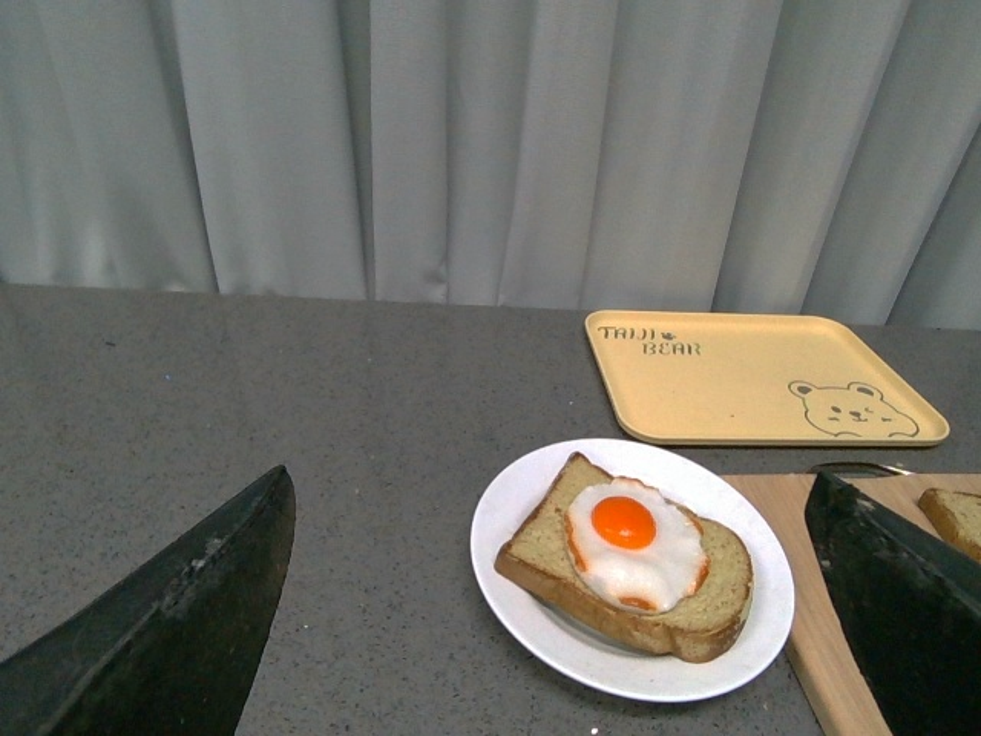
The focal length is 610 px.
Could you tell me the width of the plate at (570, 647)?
Approximately 19.8 cm.
